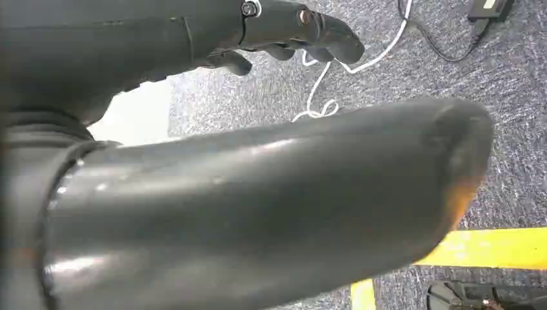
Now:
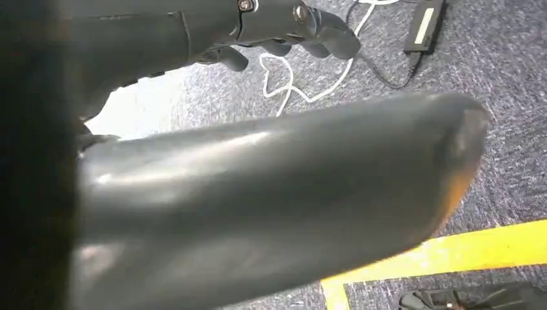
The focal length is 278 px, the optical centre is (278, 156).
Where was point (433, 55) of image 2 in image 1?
[505, 23]
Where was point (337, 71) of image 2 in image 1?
[385, 40]
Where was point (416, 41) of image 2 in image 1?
[485, 5]
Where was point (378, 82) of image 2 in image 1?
[431, 53]
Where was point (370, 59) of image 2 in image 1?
[425, 27]
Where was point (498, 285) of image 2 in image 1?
[545, 288]
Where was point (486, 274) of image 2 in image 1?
[533, 274]
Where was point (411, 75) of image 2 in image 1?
[472, 47]
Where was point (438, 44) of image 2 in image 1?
[514, 10]
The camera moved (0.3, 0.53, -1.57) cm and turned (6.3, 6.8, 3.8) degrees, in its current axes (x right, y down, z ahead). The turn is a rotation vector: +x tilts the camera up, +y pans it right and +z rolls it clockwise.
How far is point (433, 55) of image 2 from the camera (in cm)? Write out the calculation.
Match in image 1: (505, 23)
Lens distortion: small
Without the rotation = (505, 23) rotated by (-6.3, -6.8, -3.8) degrees = (439, 56)
Disparity in x = 439 - 433 = 6 px, too small to triangulate
Depth ≈ 54.0 cm
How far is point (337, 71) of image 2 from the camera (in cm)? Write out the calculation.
Match in image 1: (385, 40)
Lens distortion: small
Without the rotation = (385, 40) rotated by (-6.3, -6.8, -3.8) degrees = (339, 73)
Disparity in x = 339 - 337 = 2 px, too small to triangulate
Depth ≈ 71.2 cm
